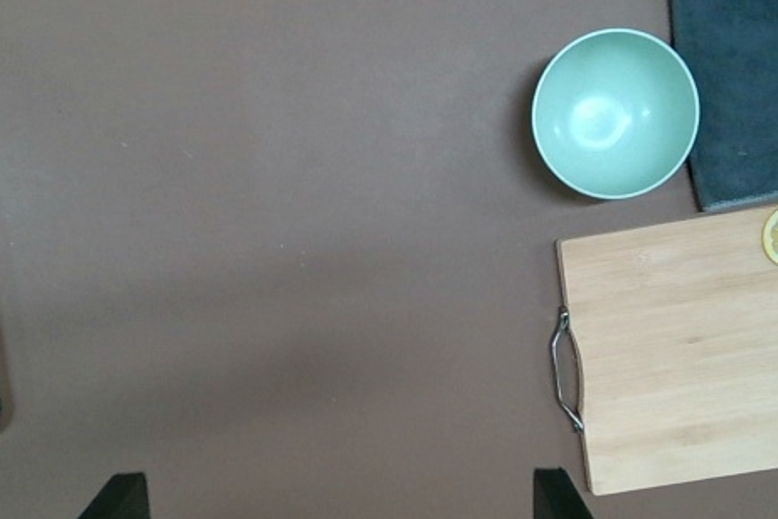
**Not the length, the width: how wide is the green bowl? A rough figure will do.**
About 0.13 metres.

